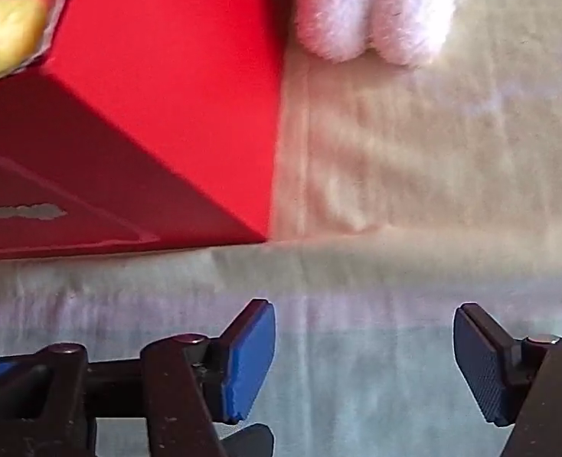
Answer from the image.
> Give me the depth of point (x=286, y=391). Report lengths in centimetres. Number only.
21.1
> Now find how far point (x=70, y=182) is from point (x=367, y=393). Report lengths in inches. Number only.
5.0
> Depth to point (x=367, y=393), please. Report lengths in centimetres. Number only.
19.7
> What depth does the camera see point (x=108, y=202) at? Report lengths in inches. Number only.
8.1
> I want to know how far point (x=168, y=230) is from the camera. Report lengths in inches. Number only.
9.0
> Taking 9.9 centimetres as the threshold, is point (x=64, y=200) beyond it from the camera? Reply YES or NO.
YES.
